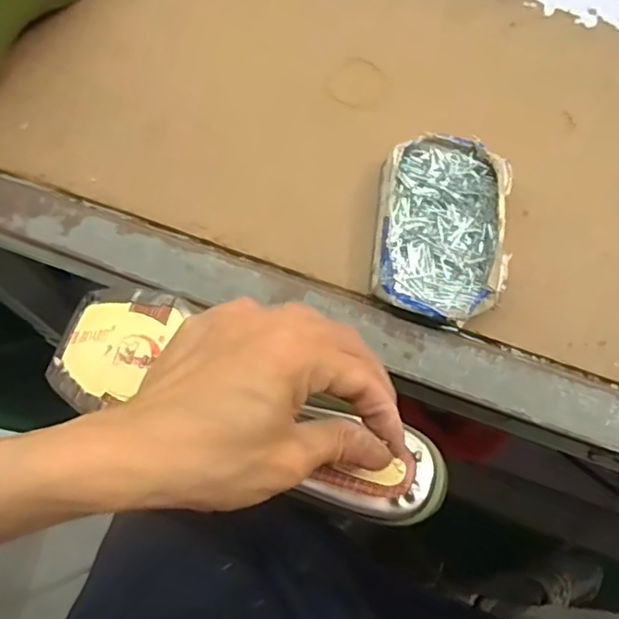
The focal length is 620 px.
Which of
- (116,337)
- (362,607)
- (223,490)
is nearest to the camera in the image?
(223,490)

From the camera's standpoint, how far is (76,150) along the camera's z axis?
453mm

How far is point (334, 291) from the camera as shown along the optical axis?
40.6cm

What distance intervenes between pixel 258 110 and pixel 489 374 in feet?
0.833

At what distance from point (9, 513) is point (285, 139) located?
322 millimetres

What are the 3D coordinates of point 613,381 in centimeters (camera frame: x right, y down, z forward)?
(18.9, 4.5, 38.4)

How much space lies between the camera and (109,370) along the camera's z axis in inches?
12.36

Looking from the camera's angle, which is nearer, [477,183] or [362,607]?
[477,183]

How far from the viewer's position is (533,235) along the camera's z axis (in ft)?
1.366

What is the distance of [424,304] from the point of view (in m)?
0.382

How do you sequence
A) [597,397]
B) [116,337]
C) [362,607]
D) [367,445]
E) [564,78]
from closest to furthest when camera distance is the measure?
[367,445]
[116,337]
[597,397]
[564,78]
[362,607]

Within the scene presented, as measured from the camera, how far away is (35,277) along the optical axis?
58.6cm

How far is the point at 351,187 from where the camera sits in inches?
17.24

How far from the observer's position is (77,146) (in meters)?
0.454

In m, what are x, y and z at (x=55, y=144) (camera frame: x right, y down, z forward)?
(-0.186, -0.121, 0.453)

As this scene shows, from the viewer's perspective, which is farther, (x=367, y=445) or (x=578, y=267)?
(x=578, y=267)

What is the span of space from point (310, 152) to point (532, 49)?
0.638 feet

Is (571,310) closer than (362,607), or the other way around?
(571,310)

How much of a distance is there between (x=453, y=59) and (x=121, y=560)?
491mm

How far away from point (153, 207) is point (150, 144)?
0.051m

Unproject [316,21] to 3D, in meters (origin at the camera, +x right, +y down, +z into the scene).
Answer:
(0.006, -0.231, 0.494)

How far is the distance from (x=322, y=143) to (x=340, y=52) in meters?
0.085

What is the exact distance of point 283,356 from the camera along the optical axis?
0.817 feet
